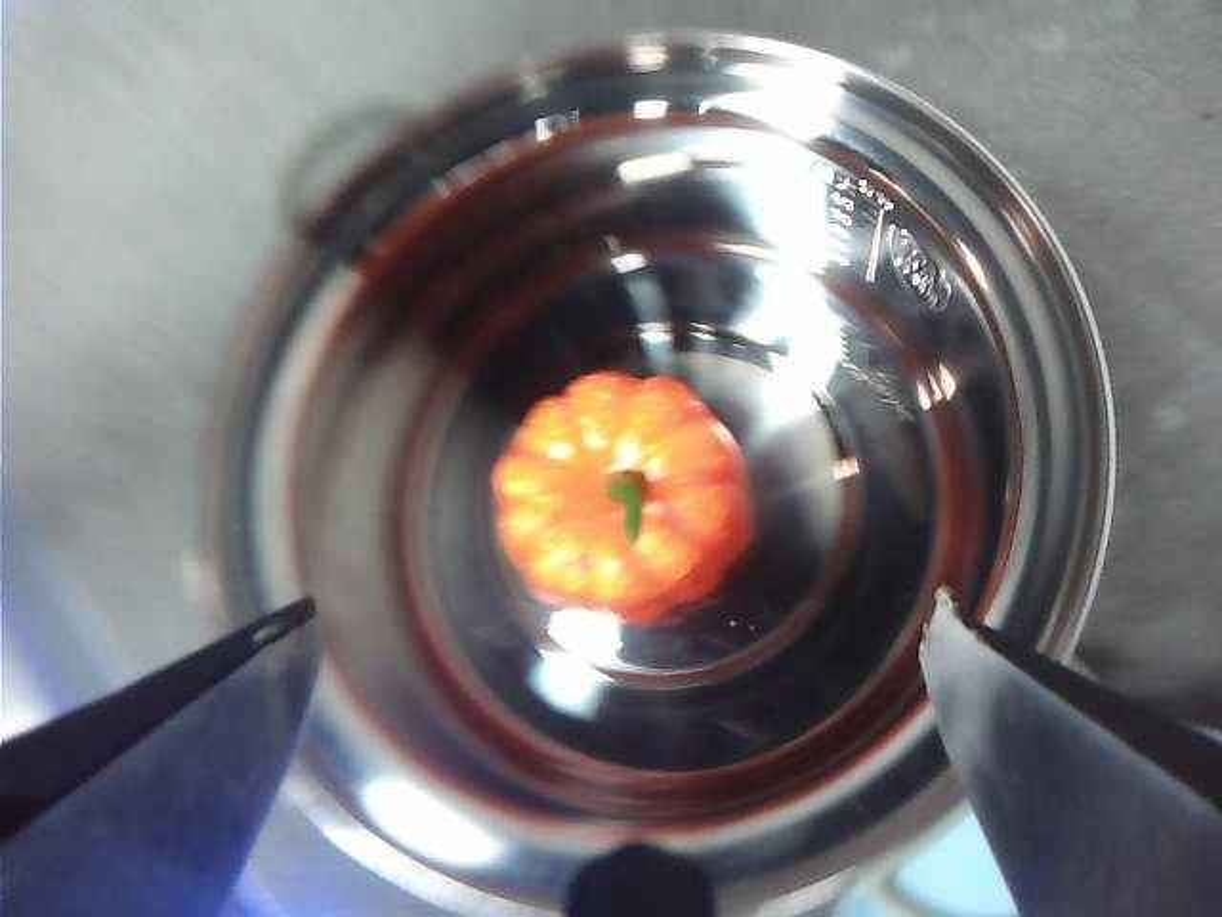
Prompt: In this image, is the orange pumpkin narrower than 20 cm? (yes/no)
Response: Yes.

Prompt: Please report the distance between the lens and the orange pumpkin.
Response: Estimated at 24.5 cm.

